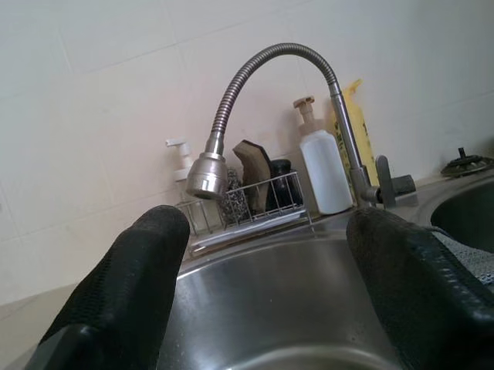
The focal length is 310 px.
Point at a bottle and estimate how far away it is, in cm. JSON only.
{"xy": [318, 144], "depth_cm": 47.9}
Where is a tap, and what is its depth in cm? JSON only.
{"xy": [206, 180], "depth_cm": 29.0}
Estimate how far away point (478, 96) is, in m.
0.54
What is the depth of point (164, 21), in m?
0.53
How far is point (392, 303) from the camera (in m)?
0.07
